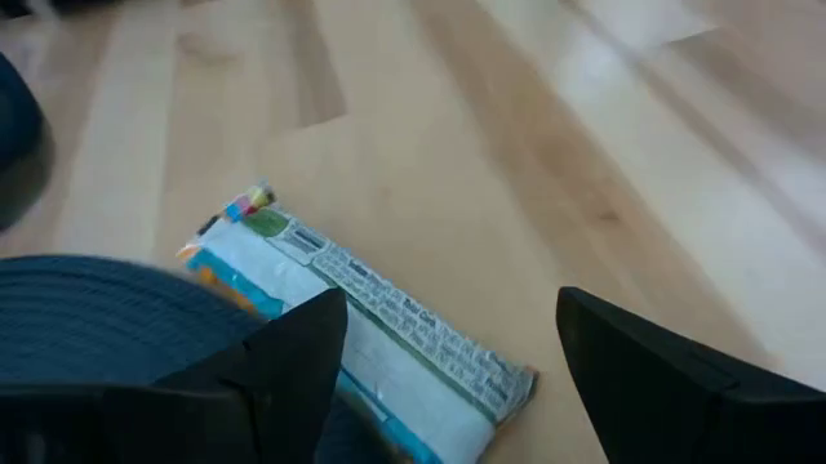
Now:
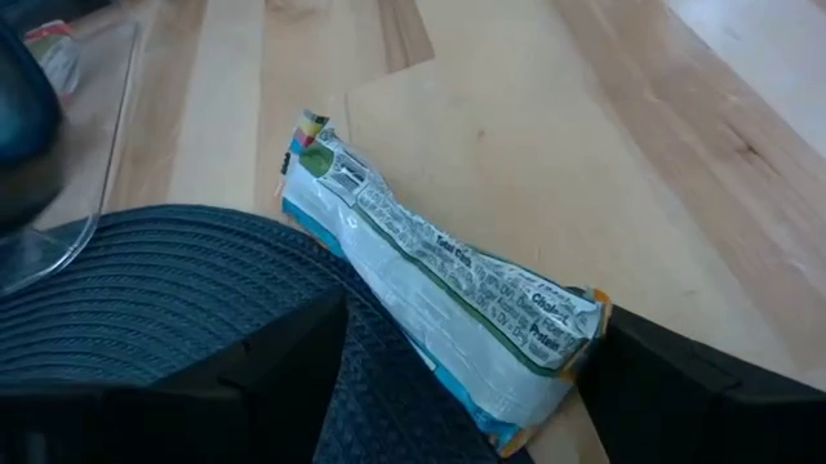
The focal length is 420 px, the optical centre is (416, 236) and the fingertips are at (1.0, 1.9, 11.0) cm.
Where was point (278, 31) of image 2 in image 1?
[190, 73]
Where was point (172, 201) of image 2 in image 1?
[57, 251]
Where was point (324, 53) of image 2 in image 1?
[238, 101]
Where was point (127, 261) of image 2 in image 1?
[3, 316]
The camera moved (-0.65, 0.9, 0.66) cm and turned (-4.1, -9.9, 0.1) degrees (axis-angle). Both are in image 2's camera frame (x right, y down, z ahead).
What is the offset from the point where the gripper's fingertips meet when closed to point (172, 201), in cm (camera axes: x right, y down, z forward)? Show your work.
Match in image 1: (57, 251)
Lens distortion: small, but the shift is too small to rely on once the turn is undone
Estimated depth ≈ 17.9 cm
Right of the camera = (x − centre x) × depth / focal length = (172 − 416) × 17.9 / 420 = -10.4 cm
Down from the camera = (y − centre y) × depth / focal length = (201 − 236) × 17.9 / 420 = -1.5 cm
Offset = (right, down, depth) − fingertips = (-10.4, -1.5, 17.9) − (1.0, 1.9, 11.0) = (-11.4, -3.4, 6.9) cm
If I closed now, would that point be between the fingertips? no
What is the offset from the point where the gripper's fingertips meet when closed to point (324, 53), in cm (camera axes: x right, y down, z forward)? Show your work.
Match in image 1: (238, 101)
Lens distortion: small
Without the rotation = (238, 101) rotated by (4.1, 9.9, -0.1) degrees = (315, 76)
Shift in y = 76 − 53 = 23 px
Pixels from centre = 76 − 236 = -160 px
Depth = (focal length × move down − pixels from centre × move ahead) / shift = (420 × 0.9 − (-160) × 0.66) / 23 = (378 − (-105.6)) / 23 = 483.6 / 23 = 21.0 cm
Right of the camera = (x − centre x) × depth / focal length = (324 − 416) × 21.0 / 420 = -4.6 cm
Down from the camera = (y − centre y) × depth / focal length = (53 − 236) × 21.0 / 420 = -9.2 cm
Offset = (right, down, depth) − fingertips = (-4.6, -9.2, 21.0) − (1.0, 1.9, 11.0) = (-5.6, -11.1, 10.0) cm
If I closed now, would that point be between the fingertips? no
